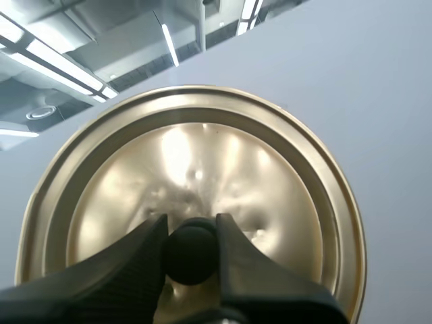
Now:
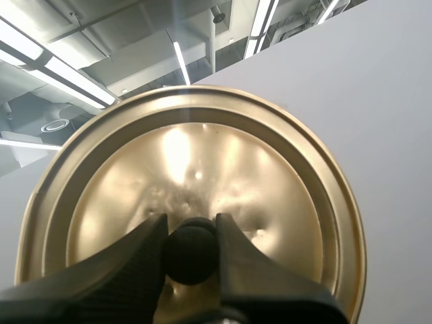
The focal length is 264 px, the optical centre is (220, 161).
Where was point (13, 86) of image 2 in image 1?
out of view
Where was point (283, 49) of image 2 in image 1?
out of view
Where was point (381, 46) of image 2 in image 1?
out of view
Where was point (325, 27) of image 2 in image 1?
out of view
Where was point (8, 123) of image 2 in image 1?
out of view
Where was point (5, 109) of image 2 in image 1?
out of view
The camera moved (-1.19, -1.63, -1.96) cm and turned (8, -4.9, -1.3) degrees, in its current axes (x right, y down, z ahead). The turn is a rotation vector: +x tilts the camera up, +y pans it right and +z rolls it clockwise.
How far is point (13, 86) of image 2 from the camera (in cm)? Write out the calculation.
Match in image 1: out of view, so can't triangulate
Depth ≈ 187.7 cm
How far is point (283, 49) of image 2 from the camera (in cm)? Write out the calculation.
Match in image 1: out of view, so can't triangulate
Depth ≈ 39.1 cm
